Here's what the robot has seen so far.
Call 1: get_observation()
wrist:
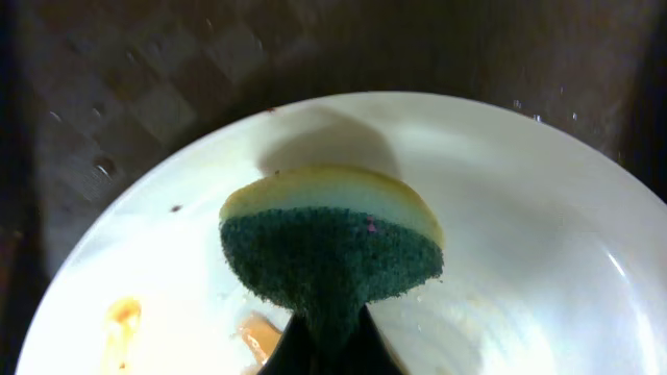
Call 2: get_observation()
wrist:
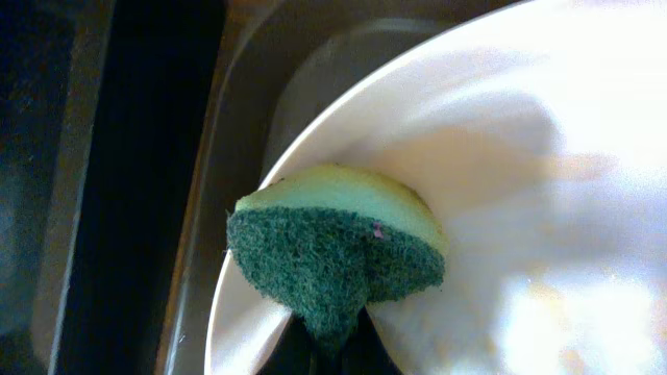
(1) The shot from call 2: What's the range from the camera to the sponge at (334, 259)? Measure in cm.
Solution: 7.9
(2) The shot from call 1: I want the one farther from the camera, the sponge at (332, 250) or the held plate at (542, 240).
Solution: held plate
